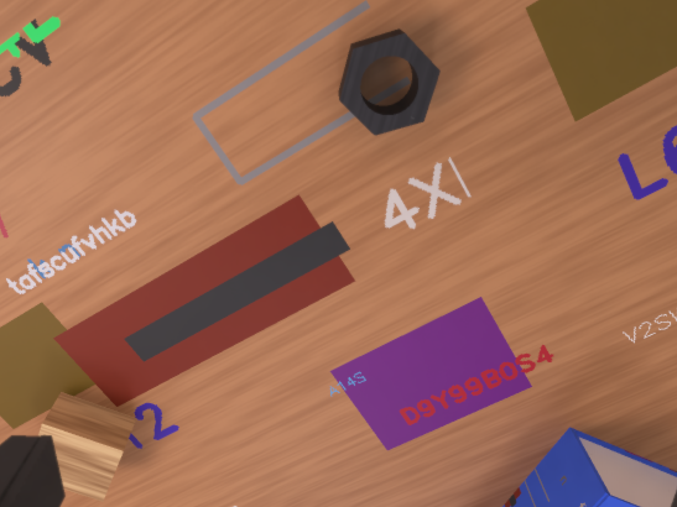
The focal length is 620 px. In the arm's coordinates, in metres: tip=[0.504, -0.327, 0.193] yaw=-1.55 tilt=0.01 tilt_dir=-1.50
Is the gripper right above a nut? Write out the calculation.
Nut: pixel (401, 109)
Going straight down, the gripper lands at: (341, 229)
Gap right in the image ≈ 0.016 m
Gap up in the image ≈ 0.043 m
Image right, in the arm's axes = (cos(yaw), sin(yaw)) = (cos(-1.55), sin(-1.55)) = (0.021, -1.000)
Image up, in the arm's axes = (-sin(yaw), cos(yaw)) = (1.000, 0.021)
Move = gap right * image right + gap up * image up = 0.016 * (0.021, -1.000) + 0.043 * (1.000, 0.021) = (0.043, -0.015) m
Target = tip + move = (0.504, -0.327) + (0.043, -0.015) = (0.547, -0.342) m
Distance to move = sqrt(0.043^2 + (-0.015)^2) = 0.046 m
Lined up (within 0.02 m)? 0.046 >= 0.02, so no
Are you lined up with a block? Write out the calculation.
Block: pixel (87, 443)
Going straight down, the gripper lands at: (341, 229)
Gap right in the image ≈ -0.094 m
Gap up in the image ≈ -0.080 m
Image right, in the arm's axes = (cos(yaw), sin(yaw)) = (cos(-1.55), sin(-1.55)) = (0.021, -1.000)
Image up, in the arm's axes = (-sin(yaw), cos(yaw)) = (1.000, 0.021)
Move = gap right * image right + gap up * image up = -0.094 * (0.021, -1.000) + (-0.080) * (1.000, 0.021) = (-0.082, 0.092) m
Target = tip + move = (0.504, -0.327) + (-0.082, 0.092) = (0.422, -0.235) m
Distance to move = sqrt((-0.082)^2 + 0.092^2) = 0.123 m
Lined up (within 0.02 m)? 0.123 >= 0.02, so no
